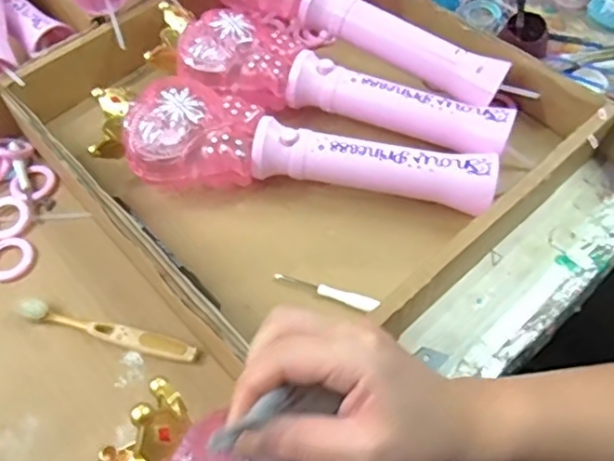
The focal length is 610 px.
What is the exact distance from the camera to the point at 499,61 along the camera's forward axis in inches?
19.67

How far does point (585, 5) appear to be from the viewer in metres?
0.613

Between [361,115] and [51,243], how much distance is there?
0.270m

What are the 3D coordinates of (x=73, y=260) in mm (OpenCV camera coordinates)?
(-181, 23, 472)

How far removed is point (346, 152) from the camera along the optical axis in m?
0.463

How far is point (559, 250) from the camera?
0.471m

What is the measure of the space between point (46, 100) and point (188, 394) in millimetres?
300

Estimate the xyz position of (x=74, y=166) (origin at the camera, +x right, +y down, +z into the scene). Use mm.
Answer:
(-176, -48, 460)

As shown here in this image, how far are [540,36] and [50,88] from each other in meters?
0.444

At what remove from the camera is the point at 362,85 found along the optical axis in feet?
1.637

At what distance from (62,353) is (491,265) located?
1.049 ft

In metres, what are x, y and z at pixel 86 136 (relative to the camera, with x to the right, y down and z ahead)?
(-0.197, -0.084, 0.543)

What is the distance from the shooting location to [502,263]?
0.469 metres

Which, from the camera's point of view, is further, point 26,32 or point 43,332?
point 26,32

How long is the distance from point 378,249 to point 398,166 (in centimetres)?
6.4

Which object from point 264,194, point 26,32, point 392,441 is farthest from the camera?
point 26,32

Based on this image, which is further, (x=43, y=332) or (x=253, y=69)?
(x=253, y=69)

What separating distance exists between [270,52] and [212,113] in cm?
8.7

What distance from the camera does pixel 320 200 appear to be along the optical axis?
1.605ft

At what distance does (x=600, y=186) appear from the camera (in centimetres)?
50.5

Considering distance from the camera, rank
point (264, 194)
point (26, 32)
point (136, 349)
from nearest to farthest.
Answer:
point (136, 349), point (264, 194), point (26, 32)

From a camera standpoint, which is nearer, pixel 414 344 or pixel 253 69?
pixel 414 344

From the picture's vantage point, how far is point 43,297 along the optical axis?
1.485ft
